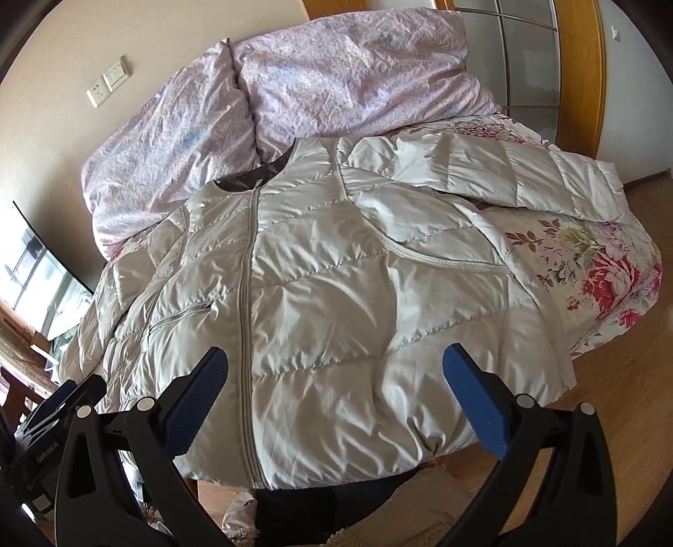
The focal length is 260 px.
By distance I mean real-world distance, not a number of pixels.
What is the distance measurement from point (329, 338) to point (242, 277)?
0.443 ft

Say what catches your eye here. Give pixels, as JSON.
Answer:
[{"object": "floral-covered bed", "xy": [597, 269]}]

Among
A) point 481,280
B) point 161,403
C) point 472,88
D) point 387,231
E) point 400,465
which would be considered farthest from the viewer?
point 472,88

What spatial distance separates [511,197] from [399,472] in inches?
12.59

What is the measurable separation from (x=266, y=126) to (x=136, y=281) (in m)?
0.422

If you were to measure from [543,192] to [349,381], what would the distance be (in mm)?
335

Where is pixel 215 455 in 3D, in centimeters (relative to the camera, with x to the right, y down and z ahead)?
(-10.0, 15.1, 15.8)

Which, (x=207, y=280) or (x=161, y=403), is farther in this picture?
(x=207, y=280)

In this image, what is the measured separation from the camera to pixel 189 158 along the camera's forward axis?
47.9cm

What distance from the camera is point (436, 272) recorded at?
228mm

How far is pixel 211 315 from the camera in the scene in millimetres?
251

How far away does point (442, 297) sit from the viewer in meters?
0.208

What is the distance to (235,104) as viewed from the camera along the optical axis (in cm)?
45.7

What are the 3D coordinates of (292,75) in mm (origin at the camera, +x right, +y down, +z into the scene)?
(-91, -415, 423)

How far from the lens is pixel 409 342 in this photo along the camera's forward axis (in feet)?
0.658

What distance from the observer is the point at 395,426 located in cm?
16.2

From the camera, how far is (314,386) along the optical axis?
0.192m

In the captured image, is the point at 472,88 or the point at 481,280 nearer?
the point at 481,280
